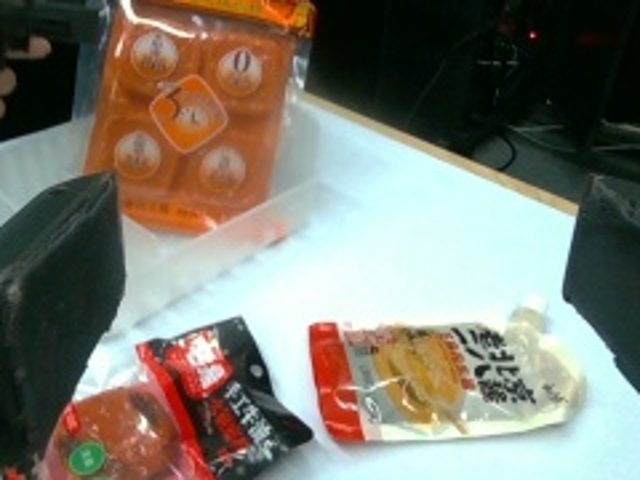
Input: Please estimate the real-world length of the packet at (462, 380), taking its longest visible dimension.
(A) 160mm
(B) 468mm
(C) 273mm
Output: A
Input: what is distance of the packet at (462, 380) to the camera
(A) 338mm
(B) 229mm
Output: A
